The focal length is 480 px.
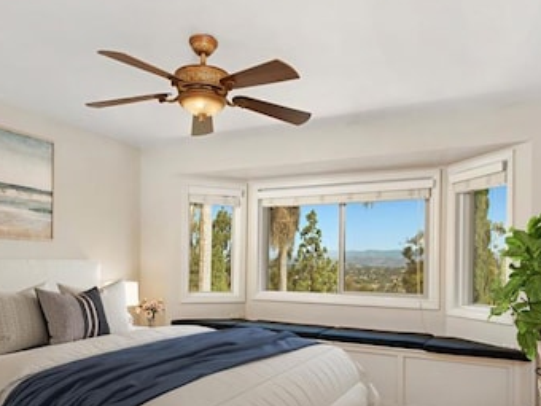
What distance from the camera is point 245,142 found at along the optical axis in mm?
4931

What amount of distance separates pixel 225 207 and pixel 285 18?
10.6 feet

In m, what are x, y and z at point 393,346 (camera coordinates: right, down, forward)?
(1.05, 1.23, 4.03)

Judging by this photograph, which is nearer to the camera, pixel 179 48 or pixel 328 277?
pixel 179 48

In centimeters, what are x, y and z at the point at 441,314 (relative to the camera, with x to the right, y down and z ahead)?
(159, 105, 442)

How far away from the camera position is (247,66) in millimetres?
3169

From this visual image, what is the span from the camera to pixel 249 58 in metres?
3.05

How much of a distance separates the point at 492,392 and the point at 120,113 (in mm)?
3821

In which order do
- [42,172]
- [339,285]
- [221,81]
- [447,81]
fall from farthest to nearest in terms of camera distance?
[339,285] → [42,172] → [447,81] → [221,81]

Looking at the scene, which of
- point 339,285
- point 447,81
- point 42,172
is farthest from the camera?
point 339,285

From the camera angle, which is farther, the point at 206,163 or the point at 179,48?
the point at 206,163

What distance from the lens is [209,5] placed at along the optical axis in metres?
2.47

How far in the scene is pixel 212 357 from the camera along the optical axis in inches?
105

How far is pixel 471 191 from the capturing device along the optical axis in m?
4.47

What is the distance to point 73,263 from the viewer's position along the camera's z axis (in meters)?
4.33

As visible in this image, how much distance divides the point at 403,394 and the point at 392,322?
0.81 metres

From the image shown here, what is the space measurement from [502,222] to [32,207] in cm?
405

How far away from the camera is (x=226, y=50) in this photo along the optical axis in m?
2.95

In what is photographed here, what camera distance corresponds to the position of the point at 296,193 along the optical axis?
529 cm

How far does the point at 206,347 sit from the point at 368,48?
204cm

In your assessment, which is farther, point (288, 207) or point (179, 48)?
point (288, 207)

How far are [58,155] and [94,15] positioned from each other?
2183 mm

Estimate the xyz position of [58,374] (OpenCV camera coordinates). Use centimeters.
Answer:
(-102, 83, 221)
